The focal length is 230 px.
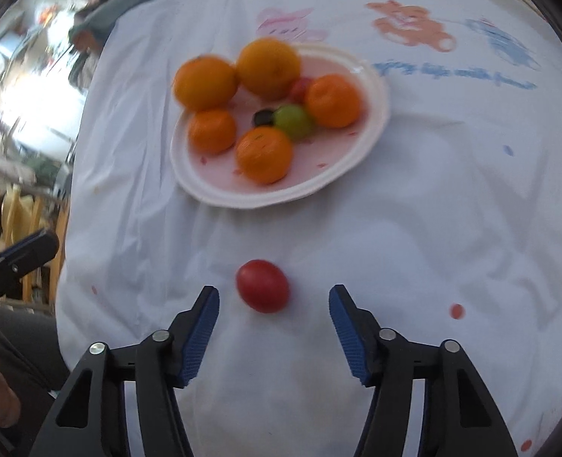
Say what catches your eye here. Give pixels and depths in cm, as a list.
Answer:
- small red tomato (262, 285): 13.7 cm

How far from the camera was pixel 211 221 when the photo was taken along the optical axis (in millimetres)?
184

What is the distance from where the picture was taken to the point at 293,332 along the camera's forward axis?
139mm

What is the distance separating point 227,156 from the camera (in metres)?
0.198

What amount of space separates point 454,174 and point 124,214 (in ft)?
0.955

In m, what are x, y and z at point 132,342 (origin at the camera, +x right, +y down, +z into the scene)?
(-0.139, 0.107, 0.165)

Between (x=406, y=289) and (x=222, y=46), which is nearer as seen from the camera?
(x=406, y=289)

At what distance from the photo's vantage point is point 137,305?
6.85 inches

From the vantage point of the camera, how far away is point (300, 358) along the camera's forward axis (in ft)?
0.432

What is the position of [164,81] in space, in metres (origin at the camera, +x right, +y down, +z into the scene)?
(-0.166, -0.213, 0.254)

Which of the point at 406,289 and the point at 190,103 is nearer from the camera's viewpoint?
the point at 406,289

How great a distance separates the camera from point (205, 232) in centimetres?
18.3

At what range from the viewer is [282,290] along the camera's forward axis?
13.8cm

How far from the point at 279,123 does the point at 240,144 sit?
0.036 meters

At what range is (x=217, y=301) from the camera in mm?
114

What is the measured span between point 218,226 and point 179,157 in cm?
7.6

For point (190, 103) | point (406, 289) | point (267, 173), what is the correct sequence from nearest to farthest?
point (406, 289), point (267, 173), point (190, 103)

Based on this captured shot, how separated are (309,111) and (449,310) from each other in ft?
0.563
